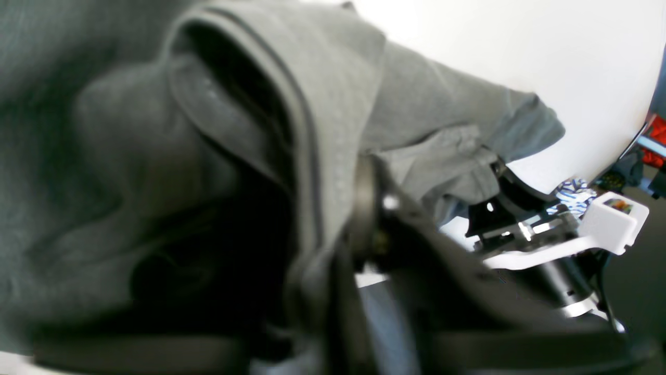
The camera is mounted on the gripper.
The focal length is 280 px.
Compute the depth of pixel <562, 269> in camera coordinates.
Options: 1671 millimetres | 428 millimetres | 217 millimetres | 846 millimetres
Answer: 217 millimetres
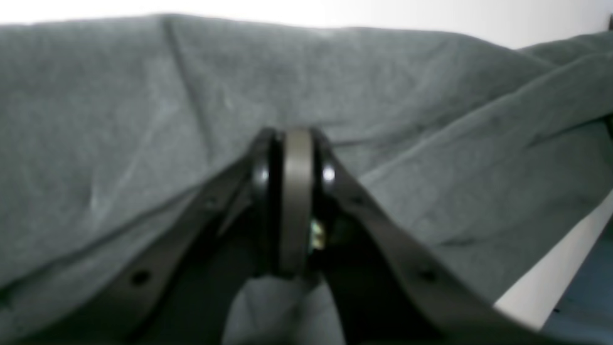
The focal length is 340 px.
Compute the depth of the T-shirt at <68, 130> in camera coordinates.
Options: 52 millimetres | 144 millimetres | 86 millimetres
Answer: 86 millimetres
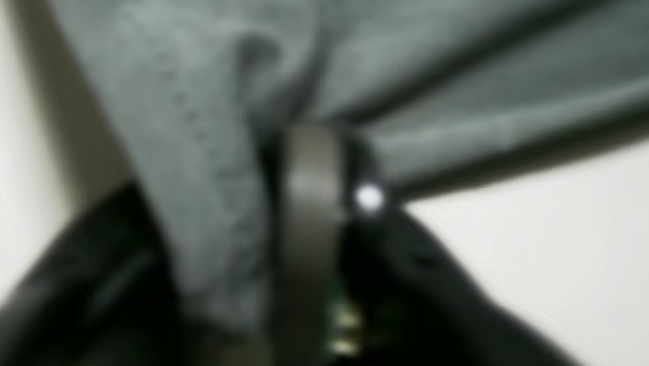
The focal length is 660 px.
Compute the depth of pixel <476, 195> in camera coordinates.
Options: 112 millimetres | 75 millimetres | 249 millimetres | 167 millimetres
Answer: 112 millimetres
